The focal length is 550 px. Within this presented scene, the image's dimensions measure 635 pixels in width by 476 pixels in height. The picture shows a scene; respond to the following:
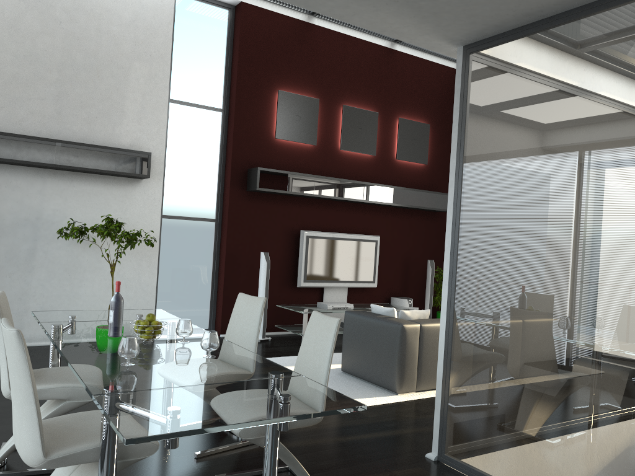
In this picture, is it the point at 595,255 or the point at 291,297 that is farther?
the point at 291,297

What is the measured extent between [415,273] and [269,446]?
22.6 ft

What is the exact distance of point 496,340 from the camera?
10.6ft

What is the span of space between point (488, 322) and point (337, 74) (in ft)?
19.0

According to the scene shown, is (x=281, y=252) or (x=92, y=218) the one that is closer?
(x=92, y=218)

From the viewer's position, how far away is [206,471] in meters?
3.19

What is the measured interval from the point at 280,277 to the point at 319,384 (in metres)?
5.39

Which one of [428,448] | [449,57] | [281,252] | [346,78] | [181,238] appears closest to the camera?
[428,448]

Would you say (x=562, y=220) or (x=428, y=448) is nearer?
(x=562, y=220)

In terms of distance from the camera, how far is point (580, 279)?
2.82 metres

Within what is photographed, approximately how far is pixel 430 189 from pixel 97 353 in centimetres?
735

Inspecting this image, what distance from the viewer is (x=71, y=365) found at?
2.51 m

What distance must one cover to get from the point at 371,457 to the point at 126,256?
4.25 metres

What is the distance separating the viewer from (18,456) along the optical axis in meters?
3.23

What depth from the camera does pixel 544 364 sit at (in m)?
2.96

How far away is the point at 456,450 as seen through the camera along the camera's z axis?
345 centimetres

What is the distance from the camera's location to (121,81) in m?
6.56

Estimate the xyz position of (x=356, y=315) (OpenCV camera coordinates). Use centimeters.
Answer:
(39, 79, 558)

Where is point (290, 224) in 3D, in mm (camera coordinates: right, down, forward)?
(-386, -191, 7879)

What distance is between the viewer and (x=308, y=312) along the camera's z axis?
23.6 ft

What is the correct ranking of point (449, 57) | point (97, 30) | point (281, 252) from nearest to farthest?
point (97, 30) < point (281, 252) < point (449, 57)

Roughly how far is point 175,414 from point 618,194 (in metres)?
2.26

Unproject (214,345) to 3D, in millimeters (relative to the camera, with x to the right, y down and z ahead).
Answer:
(-532, 554, 2832)
